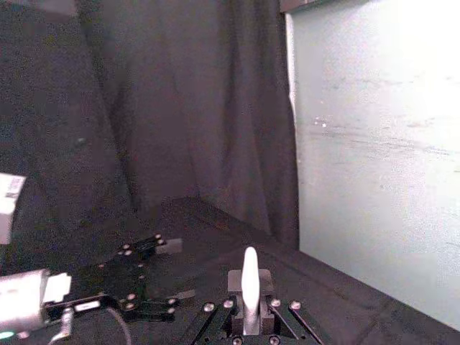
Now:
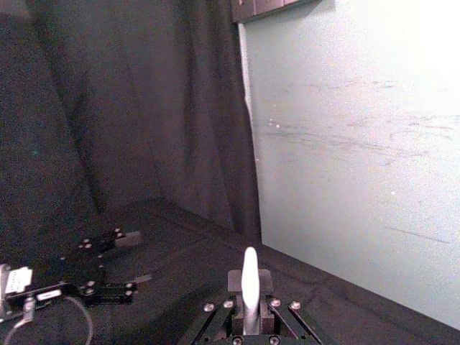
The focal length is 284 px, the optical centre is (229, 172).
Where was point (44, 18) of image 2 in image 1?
[89, 10]
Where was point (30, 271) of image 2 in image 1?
[69, 278]
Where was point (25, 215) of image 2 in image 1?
[65, 209]
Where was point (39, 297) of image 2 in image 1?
[77, 307]
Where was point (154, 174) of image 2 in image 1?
[191, 171]
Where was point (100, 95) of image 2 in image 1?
[141, 89]
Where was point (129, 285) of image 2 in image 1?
[171, 301]
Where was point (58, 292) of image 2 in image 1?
[97, 304]
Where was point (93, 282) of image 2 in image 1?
[133, 296]
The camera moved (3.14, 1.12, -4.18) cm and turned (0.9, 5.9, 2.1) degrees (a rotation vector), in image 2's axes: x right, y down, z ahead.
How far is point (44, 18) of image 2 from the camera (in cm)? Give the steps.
In image 1: (89, 10)
Lens distortion: small
Without the rotation = (89, 10) rotated by (-0.9, -5.9, -2.1) degrees = (46, 12)
Disparity in y = 12 - 18 = -6 px, too small to triangulate
Depth by eye ≈ 62.1 cm
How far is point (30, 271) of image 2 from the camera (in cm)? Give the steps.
In image 1: (69, 278)
Lens distortion: small
Without the rotation = (69, 278) rotated by (-0.9, -5.9, -2.1) degrees = (31, 297)
Disparity in y = 297 - 271 = 26 px
Pixels from centre = 297 - 172 = 125 px
Depth = (focal length · move down - pixels from centre · move ahead) / disparity = (284 · 1.12 - 125 · (-4.18)) / 26 = (318.08 - (-522.5)) / 26 = 840.58 / 26 = 32.3 cm
